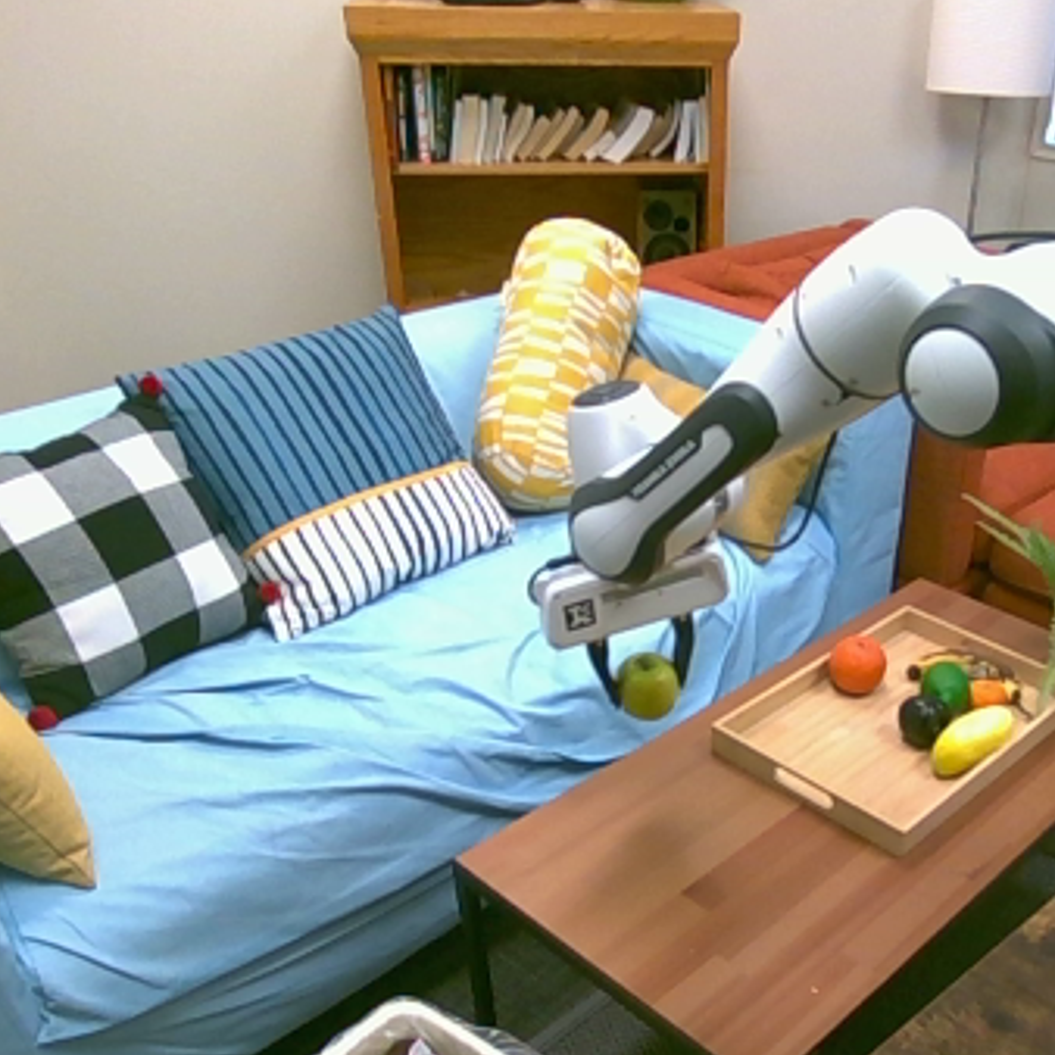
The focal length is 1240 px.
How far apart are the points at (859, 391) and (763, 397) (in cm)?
7.3
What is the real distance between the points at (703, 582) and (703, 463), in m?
0.312
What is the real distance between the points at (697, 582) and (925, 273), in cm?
49.2
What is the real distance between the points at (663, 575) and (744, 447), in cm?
32.7
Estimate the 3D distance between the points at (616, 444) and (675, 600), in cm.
20.2
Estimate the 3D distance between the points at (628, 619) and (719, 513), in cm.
19.7
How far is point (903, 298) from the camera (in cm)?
85.7
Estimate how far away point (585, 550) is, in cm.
108.4
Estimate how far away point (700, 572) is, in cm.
128.1
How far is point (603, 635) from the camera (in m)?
1.287
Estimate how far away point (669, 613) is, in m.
1.292
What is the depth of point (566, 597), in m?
1.238
